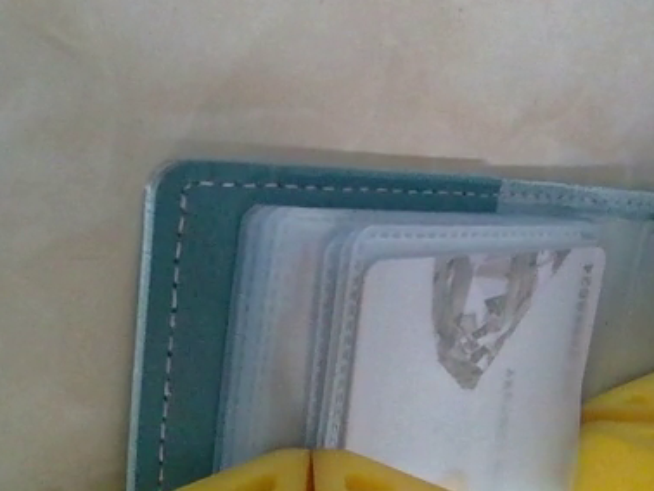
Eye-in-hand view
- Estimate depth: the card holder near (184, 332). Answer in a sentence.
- I'd say 8.5 cm.
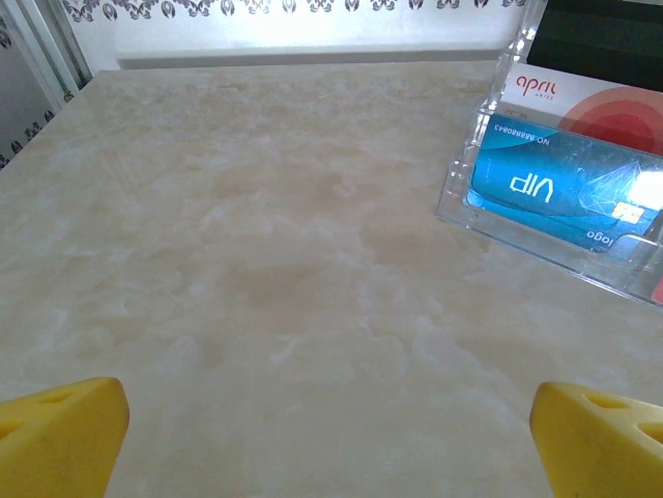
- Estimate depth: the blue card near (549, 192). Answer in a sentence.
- I'd say 20.7 cm.
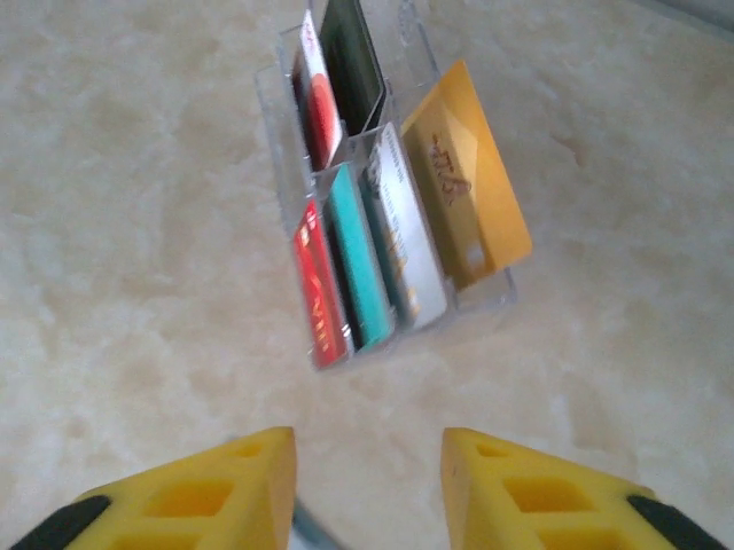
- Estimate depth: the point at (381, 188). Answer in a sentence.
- I'd say 20.2 cm.
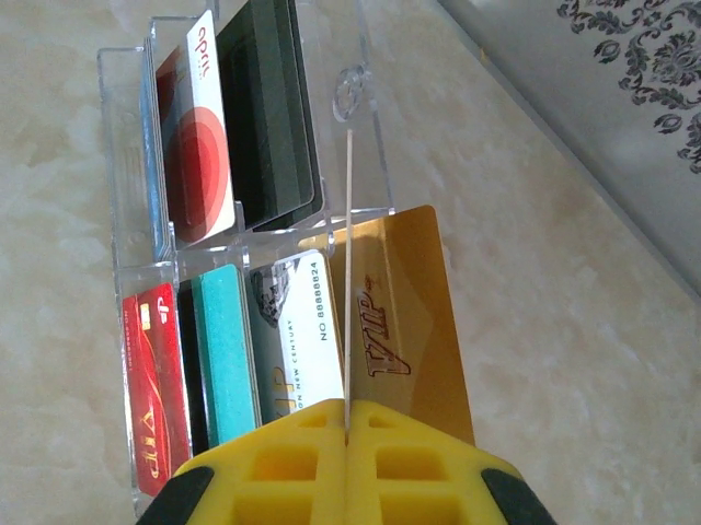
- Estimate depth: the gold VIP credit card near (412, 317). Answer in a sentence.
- I'd say 13.4 cm.
